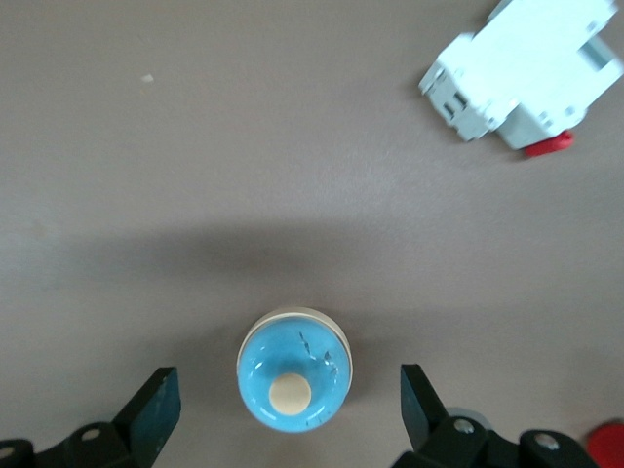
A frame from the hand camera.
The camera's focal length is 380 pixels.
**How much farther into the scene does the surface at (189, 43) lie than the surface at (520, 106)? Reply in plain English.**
Seen from the camera, the surface at (189, 43) lies further off than the surface at (520, 106) by about 3.2 centimeters.

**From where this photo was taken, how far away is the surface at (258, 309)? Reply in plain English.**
In this image, the depth of the surface at (258, 309) is roughly 21.2 centimeters.

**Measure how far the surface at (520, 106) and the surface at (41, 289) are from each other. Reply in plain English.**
The distance separating the surface at (520, 106) and the surface at (41, 289) is roughly 27.0 centimeters.

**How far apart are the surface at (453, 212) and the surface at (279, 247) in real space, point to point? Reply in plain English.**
In the real scene, the surface at (453, 212) and the surface at (279, 247) are separated by 9.8 centimeters, point to point.

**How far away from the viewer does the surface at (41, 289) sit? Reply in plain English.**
The z-distance from the camera to the surface at (41, 289) is 21.3 centimeters.

